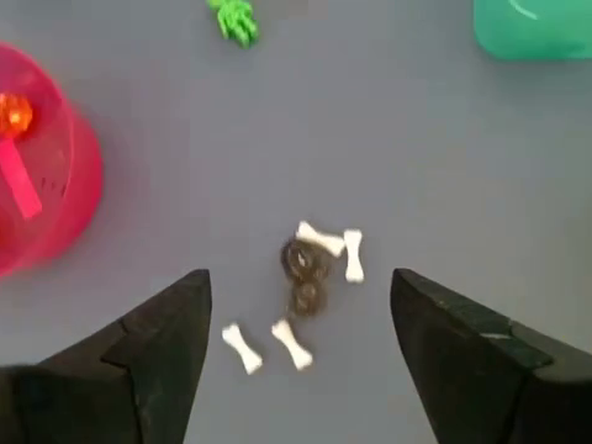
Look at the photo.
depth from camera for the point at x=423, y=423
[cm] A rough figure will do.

about 20 cm

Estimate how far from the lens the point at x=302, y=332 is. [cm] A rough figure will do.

about 20 cm

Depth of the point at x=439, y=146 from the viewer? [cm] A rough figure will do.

about 21 cm

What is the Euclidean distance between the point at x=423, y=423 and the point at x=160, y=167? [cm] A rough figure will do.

about 19 cm

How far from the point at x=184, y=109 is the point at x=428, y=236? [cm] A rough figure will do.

about 15 cm

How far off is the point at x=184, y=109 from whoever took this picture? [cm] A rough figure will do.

about 22 cm

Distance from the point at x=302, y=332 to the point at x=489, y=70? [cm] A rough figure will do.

about 16 cm

